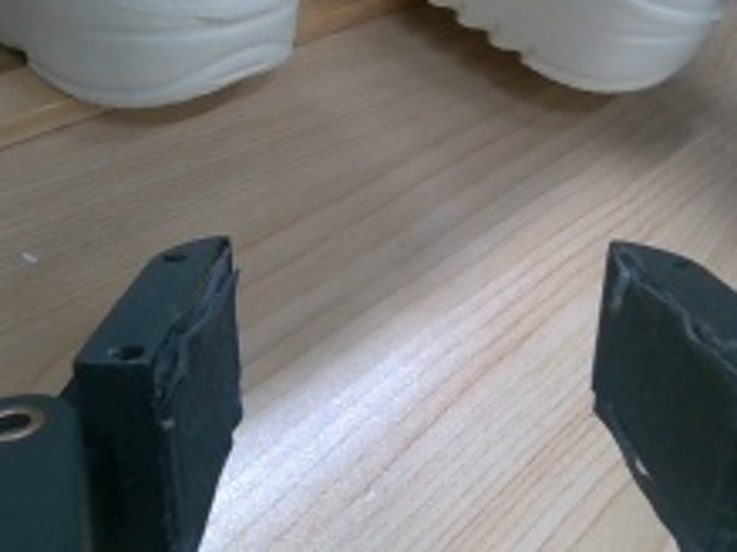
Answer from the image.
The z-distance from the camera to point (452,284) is 23.0cm.
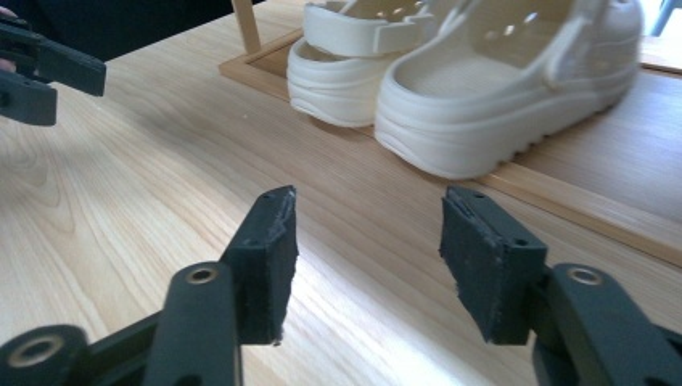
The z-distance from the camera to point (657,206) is 19.5cm.
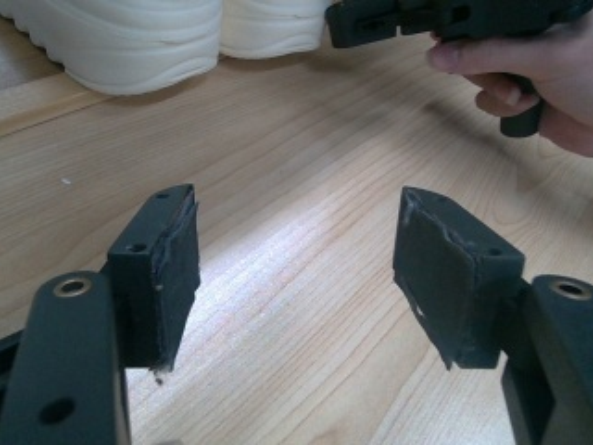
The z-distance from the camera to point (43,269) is 15.6cm.
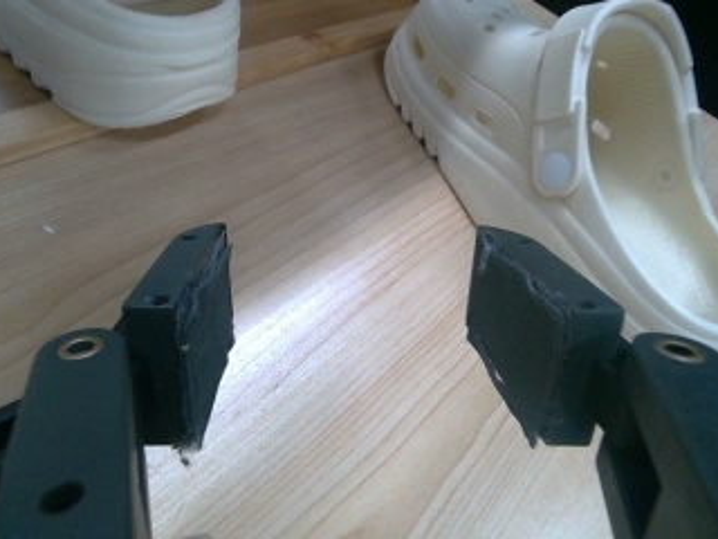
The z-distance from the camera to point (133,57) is 18.5cm.
